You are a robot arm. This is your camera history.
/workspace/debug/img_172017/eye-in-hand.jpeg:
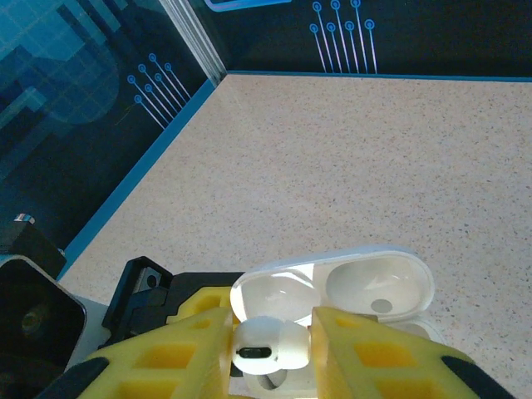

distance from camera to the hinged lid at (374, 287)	9 centimeters
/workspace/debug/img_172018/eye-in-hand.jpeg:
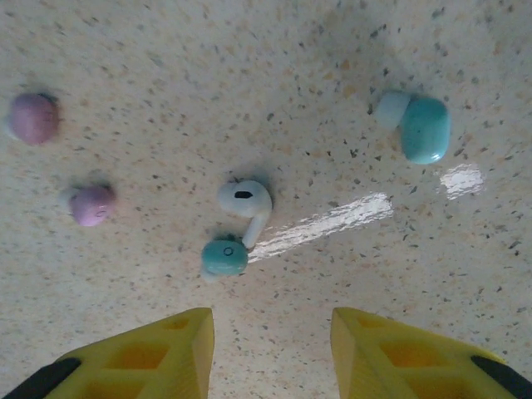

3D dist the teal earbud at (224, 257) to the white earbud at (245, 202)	3 centimeters
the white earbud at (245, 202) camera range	13 centimeters
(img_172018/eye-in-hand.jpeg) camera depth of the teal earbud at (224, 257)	14 centimeters
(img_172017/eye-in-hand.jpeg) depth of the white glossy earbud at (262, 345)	8 centimeters
